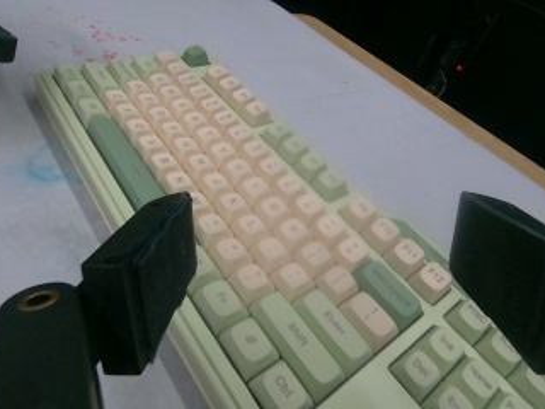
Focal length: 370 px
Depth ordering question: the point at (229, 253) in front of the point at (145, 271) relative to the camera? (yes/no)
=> no
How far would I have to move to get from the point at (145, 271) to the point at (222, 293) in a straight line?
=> approximately 10.5 cm
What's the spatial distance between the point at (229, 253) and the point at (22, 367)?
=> approximately 13.6 cm
